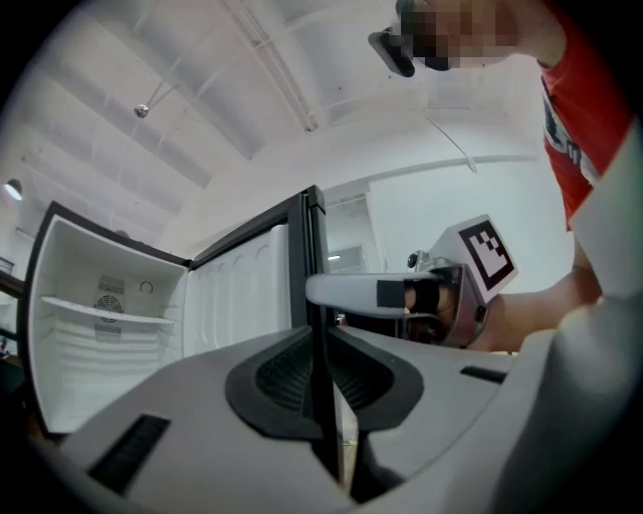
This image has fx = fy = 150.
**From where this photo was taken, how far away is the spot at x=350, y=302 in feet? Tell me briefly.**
The depth of the spot at x=350, y=302 is 0.4 feet.

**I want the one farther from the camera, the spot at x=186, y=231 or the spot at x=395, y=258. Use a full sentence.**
In this photo, of the spot at x=186, y=231 and the spot at x=395, y=258, the more distant one is the spot at x=186, y=231.

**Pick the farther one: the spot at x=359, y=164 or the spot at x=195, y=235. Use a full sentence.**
Of the spot at x=359, y=164 and the spot at x=195, y=235, the one sitting further away is the spot at x=195, y=235.

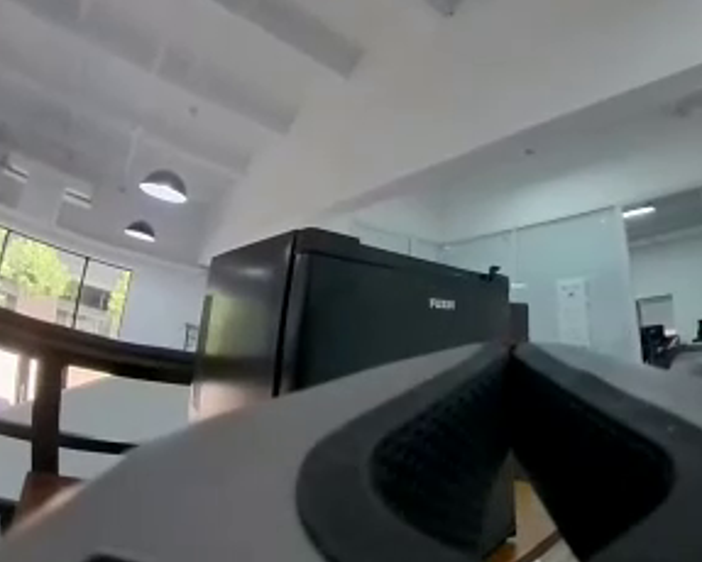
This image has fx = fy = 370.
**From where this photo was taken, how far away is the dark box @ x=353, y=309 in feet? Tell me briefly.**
The depth of the dark box @ x=353, y=309 is 1.5 feet.

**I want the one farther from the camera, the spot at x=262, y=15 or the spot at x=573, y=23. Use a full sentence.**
In this photo, of the spot at x=262, y=15 and the spot at x=573, y=23, the more distant one is the spot at x=262, y=15.

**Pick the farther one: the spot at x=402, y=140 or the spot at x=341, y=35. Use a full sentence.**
Of the spot at x=402, y=140 and the spot at x=341, y=35, the one sitting further away is the spot at x=341, y=35.

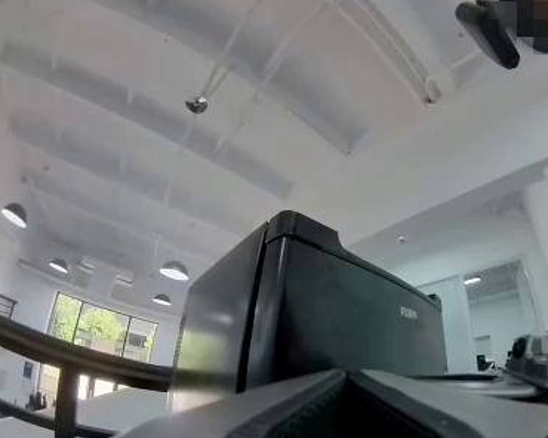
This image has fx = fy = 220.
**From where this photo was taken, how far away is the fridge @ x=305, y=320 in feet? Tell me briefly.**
The depth of the fridge @ x=305, y=320 is 0.6 feet.

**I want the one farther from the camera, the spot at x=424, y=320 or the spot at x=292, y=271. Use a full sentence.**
In this photo, of the spot at x=424, y=320 and the spot at x=292, y=271, the more distant one is the spot at x=424, y=320.

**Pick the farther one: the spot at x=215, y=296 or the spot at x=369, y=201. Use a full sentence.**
Of the spot at x=215, y=296 and the spot at x=369, y=201, the one sitting further away is the spot at x=369, y=201.

